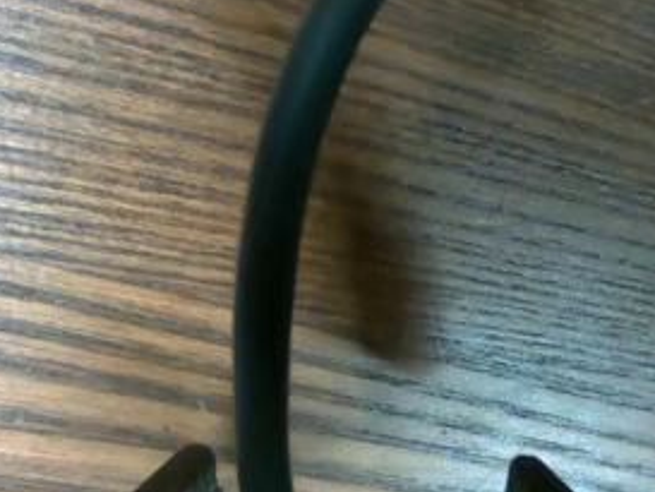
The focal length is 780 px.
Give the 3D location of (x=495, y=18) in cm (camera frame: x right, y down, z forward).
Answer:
(1.9, -2.6, 8.7)

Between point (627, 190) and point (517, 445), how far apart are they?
4.2cm

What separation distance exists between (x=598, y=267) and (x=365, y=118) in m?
0.040

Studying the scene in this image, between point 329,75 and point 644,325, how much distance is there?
0.061 m

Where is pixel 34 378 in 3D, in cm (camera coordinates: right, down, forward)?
(-3.5, 1.6, 9.7)

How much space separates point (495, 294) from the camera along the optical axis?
104mm

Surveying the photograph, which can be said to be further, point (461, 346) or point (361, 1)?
point (461, 346)

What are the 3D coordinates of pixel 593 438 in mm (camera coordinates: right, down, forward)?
(41, 30, 119)

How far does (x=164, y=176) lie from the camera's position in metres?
0.088

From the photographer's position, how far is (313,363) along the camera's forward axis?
4.06 inches

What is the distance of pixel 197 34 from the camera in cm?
8.2

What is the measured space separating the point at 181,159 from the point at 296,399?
0.121 ft

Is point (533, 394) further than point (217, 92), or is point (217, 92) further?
point (533, 394)

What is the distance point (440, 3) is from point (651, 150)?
0.116 ft

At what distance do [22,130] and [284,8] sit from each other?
0.100 ft

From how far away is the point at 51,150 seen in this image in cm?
8.5

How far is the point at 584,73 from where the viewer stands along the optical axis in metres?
0.092

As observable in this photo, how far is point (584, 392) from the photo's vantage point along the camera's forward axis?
114 mm

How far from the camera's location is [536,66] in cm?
9.0

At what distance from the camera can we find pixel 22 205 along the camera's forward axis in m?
0.087

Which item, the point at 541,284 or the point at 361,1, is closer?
the point at 361,1
